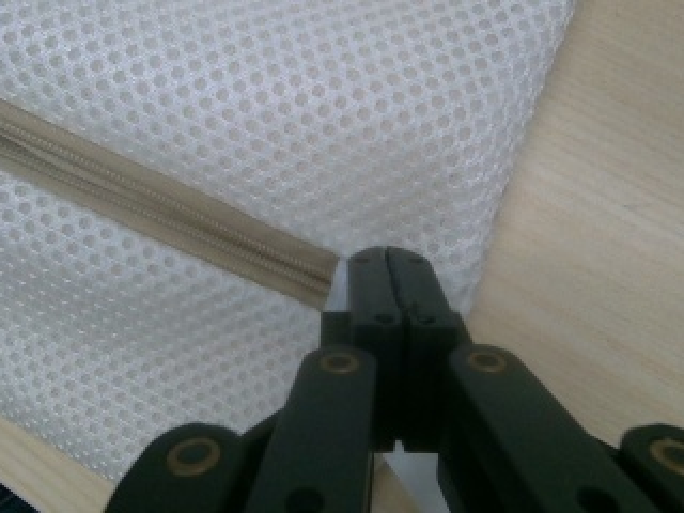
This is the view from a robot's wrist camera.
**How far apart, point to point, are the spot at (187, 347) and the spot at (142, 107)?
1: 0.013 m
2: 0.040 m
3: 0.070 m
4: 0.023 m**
3: 0.070 m

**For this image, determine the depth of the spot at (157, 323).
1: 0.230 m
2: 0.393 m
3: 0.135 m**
3: 0.135 m

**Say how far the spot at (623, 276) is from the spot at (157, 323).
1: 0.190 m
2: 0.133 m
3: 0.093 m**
2: 0.133 m

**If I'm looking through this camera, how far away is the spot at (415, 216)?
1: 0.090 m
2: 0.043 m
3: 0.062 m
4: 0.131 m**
4: 0.131 m

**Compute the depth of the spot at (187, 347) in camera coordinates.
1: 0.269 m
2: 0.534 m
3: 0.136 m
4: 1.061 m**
3: 0.136 m

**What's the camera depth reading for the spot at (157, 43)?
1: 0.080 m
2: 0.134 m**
2: 0.134 m

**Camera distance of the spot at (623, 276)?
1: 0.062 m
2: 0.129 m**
2: 0.129 m

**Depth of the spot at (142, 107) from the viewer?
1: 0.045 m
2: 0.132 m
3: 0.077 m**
2: 0.132 m

